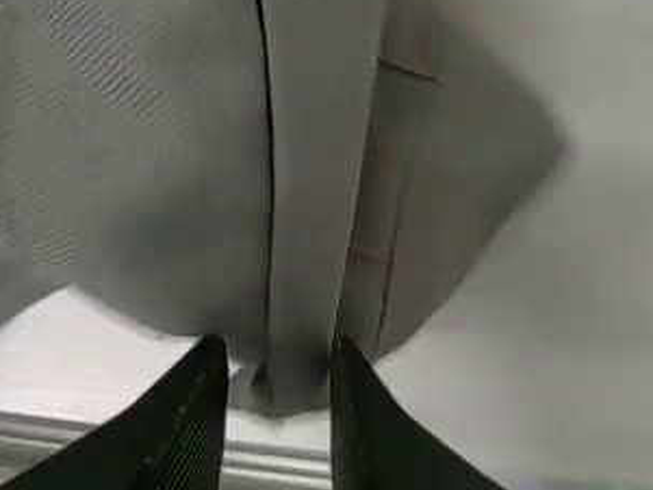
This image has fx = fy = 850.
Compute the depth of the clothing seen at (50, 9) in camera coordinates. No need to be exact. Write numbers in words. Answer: Twelve centimetres
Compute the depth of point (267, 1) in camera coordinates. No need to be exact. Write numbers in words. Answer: Twelve centimetres
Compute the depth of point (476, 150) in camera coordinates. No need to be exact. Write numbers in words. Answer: Twenty centimetres
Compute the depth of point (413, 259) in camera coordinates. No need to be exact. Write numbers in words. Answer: Twenty-one centimetres
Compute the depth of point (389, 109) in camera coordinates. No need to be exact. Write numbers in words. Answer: Nineteen centimetres
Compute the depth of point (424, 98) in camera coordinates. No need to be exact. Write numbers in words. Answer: Twenty centimetres
